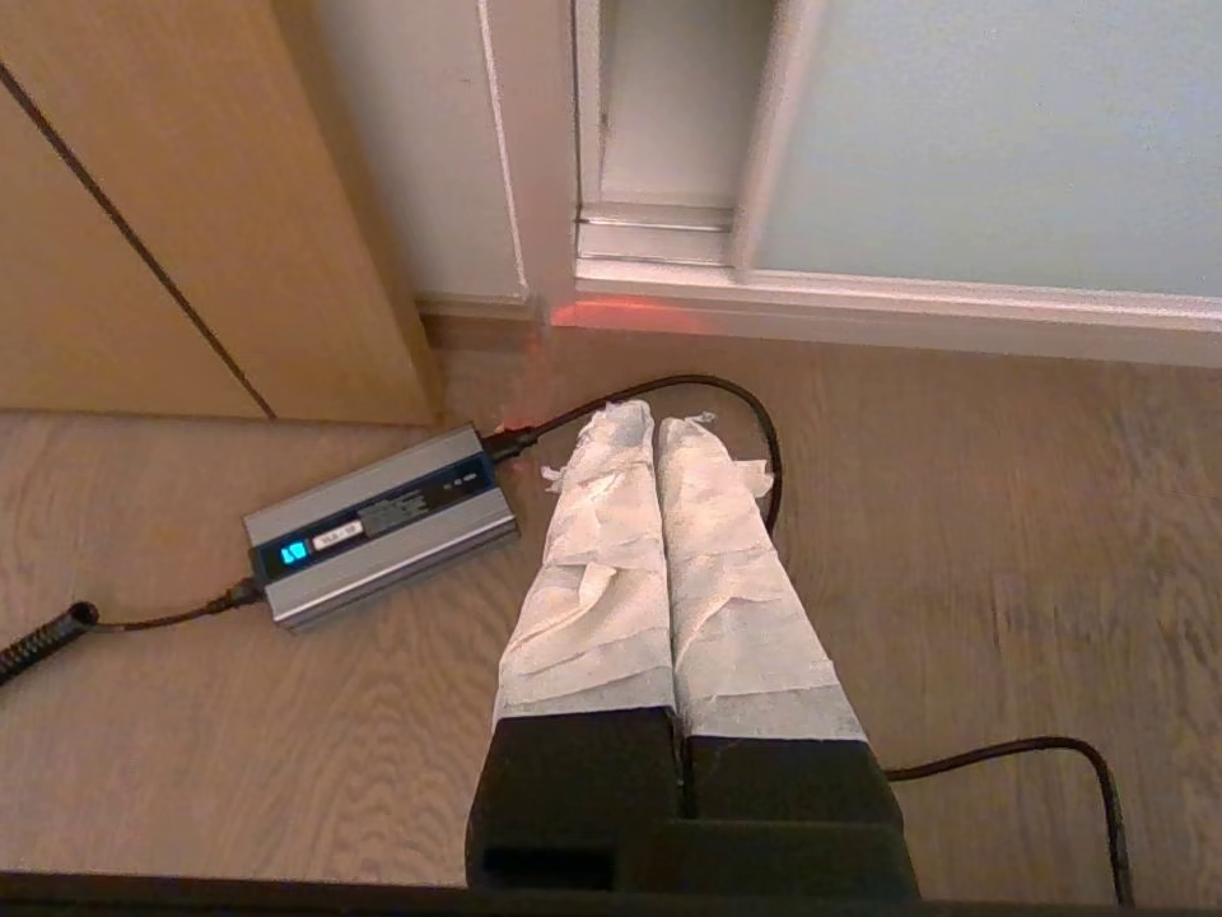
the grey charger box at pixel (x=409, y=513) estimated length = 22.5 centimetres
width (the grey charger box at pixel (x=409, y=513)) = 11.3 centimetres
